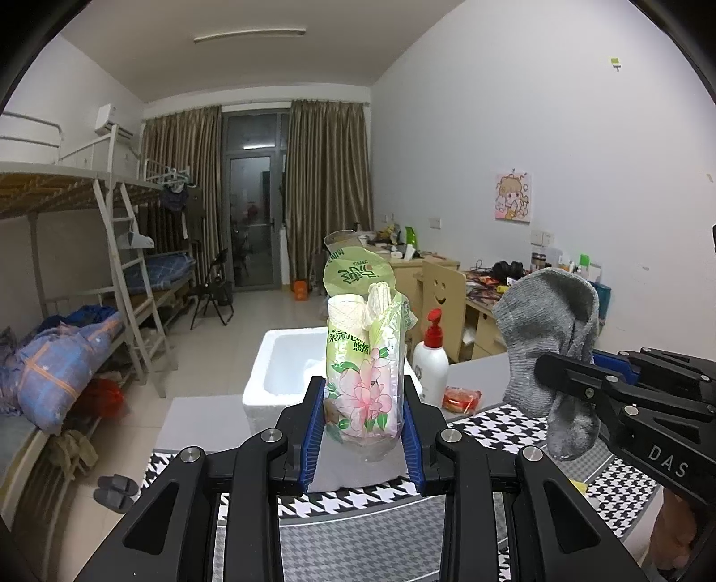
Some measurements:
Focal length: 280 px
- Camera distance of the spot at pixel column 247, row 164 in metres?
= 3.16
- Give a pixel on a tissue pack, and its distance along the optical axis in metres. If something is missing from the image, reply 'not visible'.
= column 364, row 359, 0.11 meters
